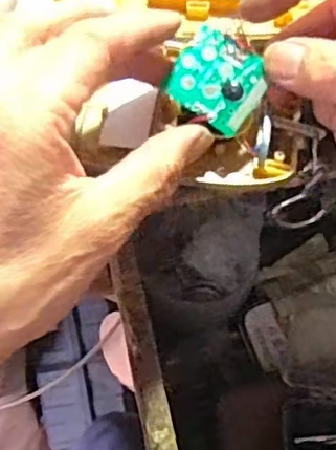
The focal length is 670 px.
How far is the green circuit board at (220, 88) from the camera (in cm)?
27.7
